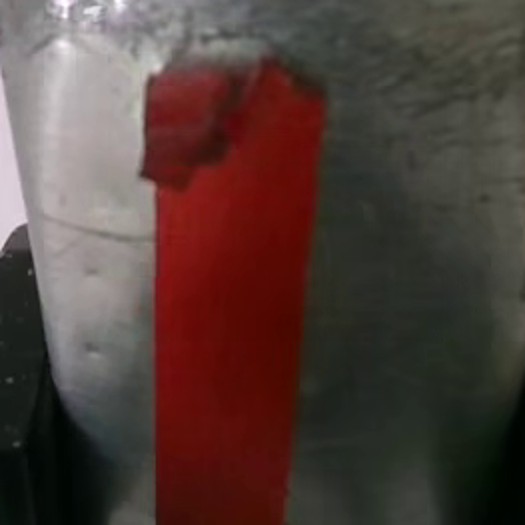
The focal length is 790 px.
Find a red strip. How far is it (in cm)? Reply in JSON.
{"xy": [232, 132], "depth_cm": 5.5}
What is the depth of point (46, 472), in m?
0.063
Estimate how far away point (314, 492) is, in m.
0.062
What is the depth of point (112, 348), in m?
0.059
